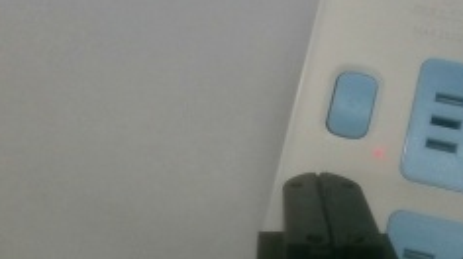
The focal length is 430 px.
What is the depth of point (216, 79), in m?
0.15
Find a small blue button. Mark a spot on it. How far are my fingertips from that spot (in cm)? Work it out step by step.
Where the fingertips would meet: at (313, 205), depth ≈ 11.2 cm
Small blue button: at (358, 87), depth ≈ 11.8 cm
Forward = object depth - fingertip depth = 11.8 - 11.2 = 0.6 cm
Right of the fingertips ≈ 1.3 cm
Down from the fingertips ≈ -3.2 cm
Straight-line distance = √(forward² + right² + down²) = √(0.6² + 1.3² + (-3.2)²) = 3.5 cm
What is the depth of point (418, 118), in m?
0.11
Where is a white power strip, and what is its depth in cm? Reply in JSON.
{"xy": [428, 114], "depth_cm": 11.4}
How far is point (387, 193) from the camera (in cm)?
11.2
